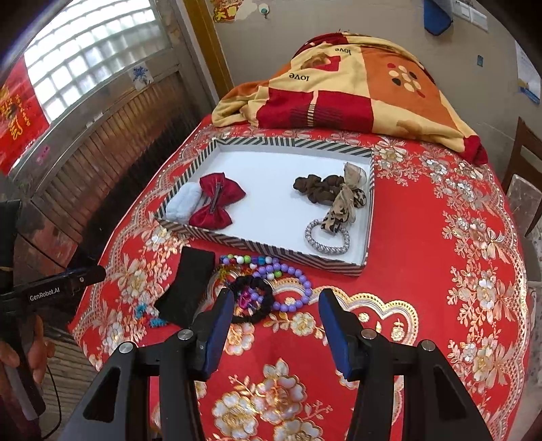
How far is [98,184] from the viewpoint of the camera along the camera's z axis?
394 millimetres

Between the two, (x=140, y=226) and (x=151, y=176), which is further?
(x=151, y=176)

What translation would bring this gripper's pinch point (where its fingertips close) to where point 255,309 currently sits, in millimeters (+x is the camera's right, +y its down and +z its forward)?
(-22, 46, 110)

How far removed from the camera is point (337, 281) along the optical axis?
0.800ft

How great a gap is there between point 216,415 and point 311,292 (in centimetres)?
19.4

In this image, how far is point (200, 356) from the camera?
6.9 cm

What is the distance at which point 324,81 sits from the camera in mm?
412

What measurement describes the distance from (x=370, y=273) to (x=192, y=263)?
0.739ft

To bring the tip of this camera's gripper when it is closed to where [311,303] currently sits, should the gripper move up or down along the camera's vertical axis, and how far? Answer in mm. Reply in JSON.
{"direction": "down", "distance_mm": 38}

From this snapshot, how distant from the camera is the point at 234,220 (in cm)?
32.2

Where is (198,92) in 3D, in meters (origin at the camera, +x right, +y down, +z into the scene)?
(-0.291, -0.578, 0.626)

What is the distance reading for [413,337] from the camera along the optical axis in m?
0.186

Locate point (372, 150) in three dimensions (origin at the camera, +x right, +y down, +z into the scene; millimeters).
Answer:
(172, -156, 309)

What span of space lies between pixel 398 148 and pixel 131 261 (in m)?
0.585

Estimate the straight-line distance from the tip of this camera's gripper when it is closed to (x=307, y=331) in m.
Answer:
0.118

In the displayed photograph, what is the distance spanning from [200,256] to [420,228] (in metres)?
0.317

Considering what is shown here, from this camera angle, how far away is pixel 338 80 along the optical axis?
1.300ft

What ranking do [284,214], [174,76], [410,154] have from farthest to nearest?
[174,76] > [410,154] > [284,214]

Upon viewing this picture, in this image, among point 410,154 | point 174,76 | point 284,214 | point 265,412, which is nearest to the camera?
point 265,412

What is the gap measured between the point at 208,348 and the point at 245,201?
11.28 inches

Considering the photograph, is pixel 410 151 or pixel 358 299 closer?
pixel 358 299

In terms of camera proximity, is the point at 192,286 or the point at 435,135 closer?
the point at 192,286

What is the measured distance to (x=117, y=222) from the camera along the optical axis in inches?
18.86

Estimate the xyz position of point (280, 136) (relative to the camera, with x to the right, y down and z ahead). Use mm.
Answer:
(17, -234, 432)

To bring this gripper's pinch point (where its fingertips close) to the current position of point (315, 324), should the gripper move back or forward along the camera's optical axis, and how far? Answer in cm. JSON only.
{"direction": "forward", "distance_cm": 9.3}

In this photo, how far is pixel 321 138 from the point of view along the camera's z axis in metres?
0.405

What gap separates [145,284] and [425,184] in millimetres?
517
